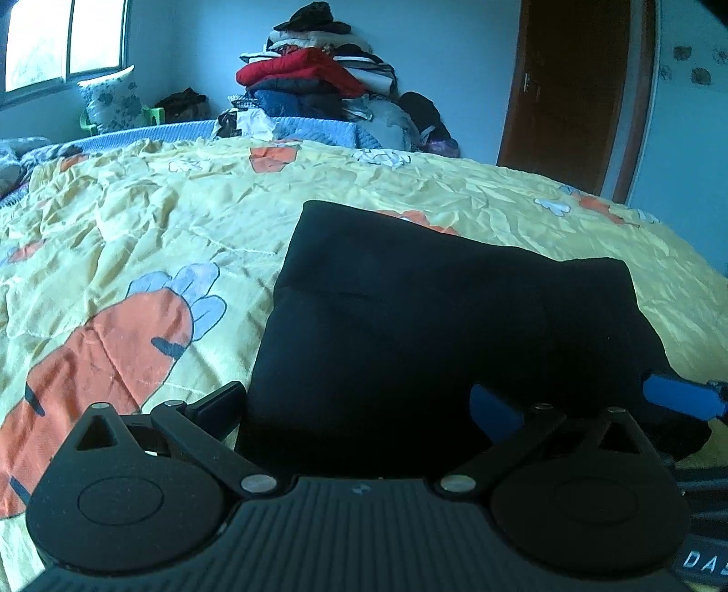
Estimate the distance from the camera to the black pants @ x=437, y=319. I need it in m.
Its depth is about 0.17 metres.
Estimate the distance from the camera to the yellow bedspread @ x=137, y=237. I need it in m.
Its depth is about 0.26 metres.
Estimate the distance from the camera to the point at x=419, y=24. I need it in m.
Its depth is about 1.66 metres.
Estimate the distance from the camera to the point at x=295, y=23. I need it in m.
Its depth is about 1.41 metres.
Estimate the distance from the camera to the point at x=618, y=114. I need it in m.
Its depth is about 1.63 metres.
